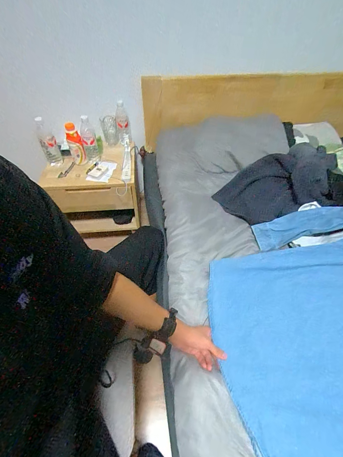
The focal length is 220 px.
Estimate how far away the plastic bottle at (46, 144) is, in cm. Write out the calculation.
Endpoints: (37, 117), (58, 165)
Real span ~ 24.0 cm
Apparent span = sqrt((58 - 37)**2 + (165 - 117)**2) = 52 px
Distance = focal length * real span / apparent span = 220 * 24.0 / 52 = 101.5 cm
